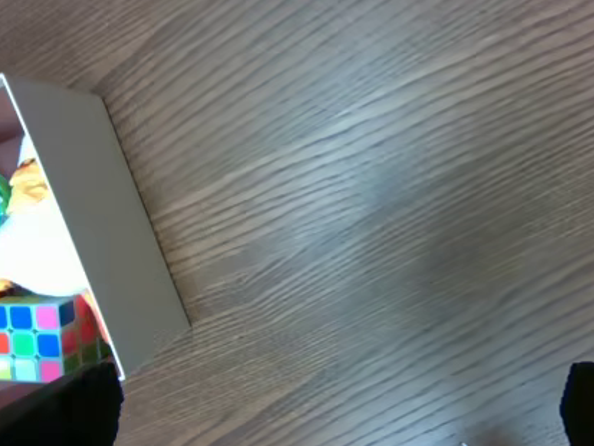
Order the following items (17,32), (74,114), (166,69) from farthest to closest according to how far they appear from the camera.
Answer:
(17,32) → (166,69) → (74,114)

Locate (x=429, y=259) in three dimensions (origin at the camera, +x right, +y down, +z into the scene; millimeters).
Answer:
(95, 26, 328)

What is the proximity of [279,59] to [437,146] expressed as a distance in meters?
0.128

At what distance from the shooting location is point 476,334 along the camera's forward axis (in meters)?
0.326

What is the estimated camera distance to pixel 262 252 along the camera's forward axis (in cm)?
35.4

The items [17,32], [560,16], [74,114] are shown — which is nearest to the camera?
[560,16]

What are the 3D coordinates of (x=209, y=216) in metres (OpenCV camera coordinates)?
(-0.065, -0.005, 0.360)

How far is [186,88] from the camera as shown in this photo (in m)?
0.353

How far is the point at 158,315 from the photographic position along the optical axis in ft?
1.104

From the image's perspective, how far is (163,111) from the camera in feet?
1.176

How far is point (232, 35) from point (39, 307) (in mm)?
232

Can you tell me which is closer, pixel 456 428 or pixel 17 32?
pixel 456 428

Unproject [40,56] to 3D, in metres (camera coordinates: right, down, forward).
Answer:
(-0.198, -0.129, 0.375)

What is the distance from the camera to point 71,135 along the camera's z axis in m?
0.316

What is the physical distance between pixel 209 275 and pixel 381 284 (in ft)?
0.432

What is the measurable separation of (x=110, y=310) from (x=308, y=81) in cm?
20.0

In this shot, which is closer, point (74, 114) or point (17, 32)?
point (74, 114)

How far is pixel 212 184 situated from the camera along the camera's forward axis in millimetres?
356

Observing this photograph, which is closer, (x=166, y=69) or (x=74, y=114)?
(x=74, y=114)

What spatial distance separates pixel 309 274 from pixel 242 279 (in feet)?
0.172

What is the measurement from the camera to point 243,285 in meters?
0.360

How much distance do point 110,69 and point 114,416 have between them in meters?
0.324

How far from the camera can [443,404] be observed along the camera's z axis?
337 mm
